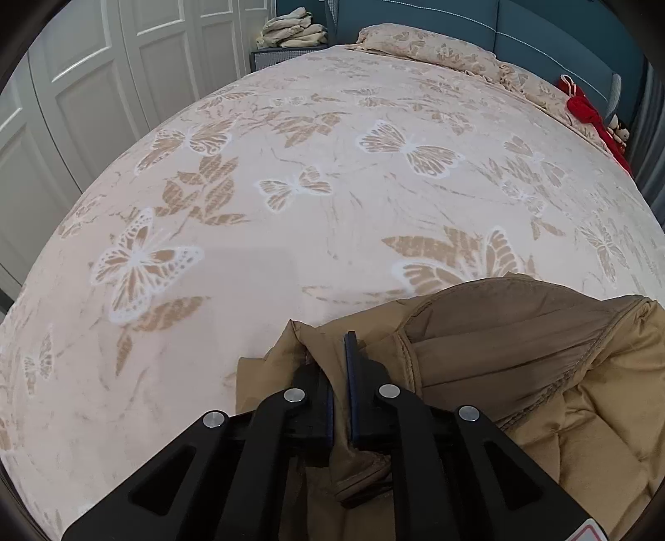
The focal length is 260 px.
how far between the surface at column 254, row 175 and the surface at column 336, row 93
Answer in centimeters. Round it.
29 cm

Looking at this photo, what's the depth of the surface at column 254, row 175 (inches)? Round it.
9 in

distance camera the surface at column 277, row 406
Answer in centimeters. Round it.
7 cm

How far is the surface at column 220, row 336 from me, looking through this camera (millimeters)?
139 mm

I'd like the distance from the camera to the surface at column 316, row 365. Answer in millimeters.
99 mm

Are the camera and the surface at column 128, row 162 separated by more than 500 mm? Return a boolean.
False

